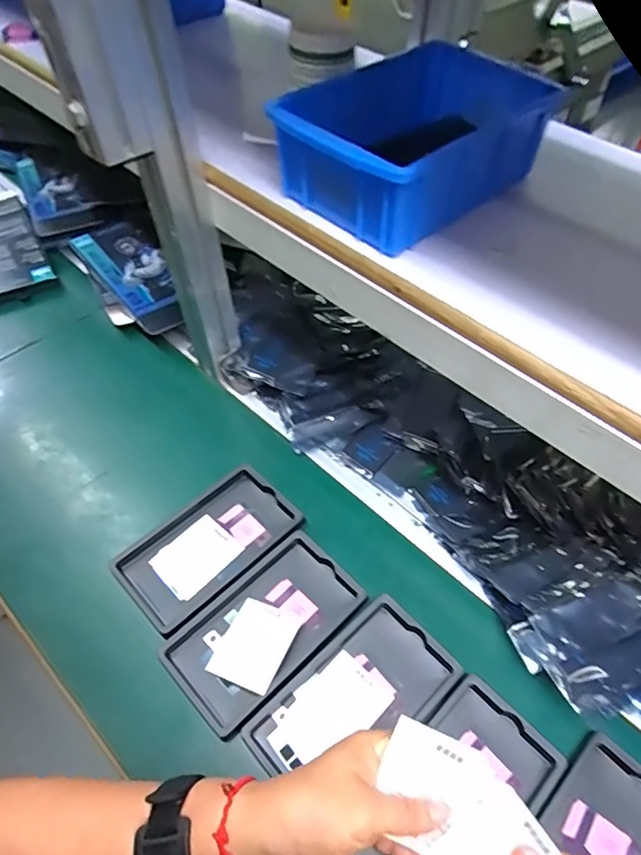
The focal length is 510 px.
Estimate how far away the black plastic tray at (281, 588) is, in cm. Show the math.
Endpoints: (331, 560), (191, 701)
Real span ≈ 17.0 cm
Span in the image = √((331 - 191)² + (701 - 560)²) = 199 px
Distance = focal length × real span / span in the image = 510 × 17.0 / 199 = 43.6 cm
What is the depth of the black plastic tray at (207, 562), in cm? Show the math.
Endpoints: (136, 603), (277, 492)
Real span ≈ 16.8 cm
Span in the image = √((277 - 136)² + (603 - 492)²) = 179 px
Distance = focal length × real span / span in the image = 510 × 16.8 / 179 = 47.9 cm
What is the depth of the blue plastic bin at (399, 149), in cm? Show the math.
Endpoints: (284, 193), (565, 93)
Real span ≈ 22.7 cm
Span in the image = √((565 - 284)² + (193 - 93)²) = 298 px
Distance = focal length × real span / span in the image = 510 × 22.7 / 298 = 38.8 cm
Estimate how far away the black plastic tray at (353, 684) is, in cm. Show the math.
Endpoints: (270, 773), (420, 627)
Real span ≈ 16.7 cm
Span in the image = √((420 - 270)² + (773 - 627)²) = 209 px
Distance = focal length × real span / span in the image = 510 × 16.7 / 209 = 40.8 cm
